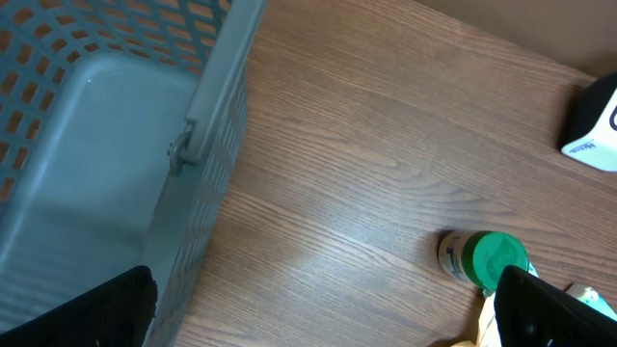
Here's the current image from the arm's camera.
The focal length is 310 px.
If the end effector wanted to touch the basket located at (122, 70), how should it shift along each of its own axes? Report lengths in centimetres.
left by 25.5, up by 1.3, forward by 37.0
The green-lidded jar: still ahead of the fingertips after they advance 30 centimetres in the direction they face? Return a boolean.
False
Tell me if the green-lidded jar is further right than the fingers. Return a boolean.
True
